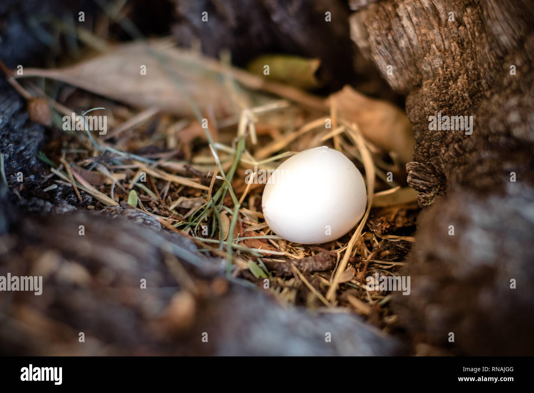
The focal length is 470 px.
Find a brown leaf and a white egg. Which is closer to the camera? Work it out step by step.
Brown leaf: pixel (151, 86), depth ≈ 17.5 cm
White egg: pixel (314, 197), depth ≈ 12.4 cm
Compare the depths: 12.4 < 17.5
Closer to the camera: white egg
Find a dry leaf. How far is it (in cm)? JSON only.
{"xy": [377, 121], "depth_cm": 16.4}
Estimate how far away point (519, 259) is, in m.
0.098
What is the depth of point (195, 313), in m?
0.102
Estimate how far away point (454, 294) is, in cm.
10.2
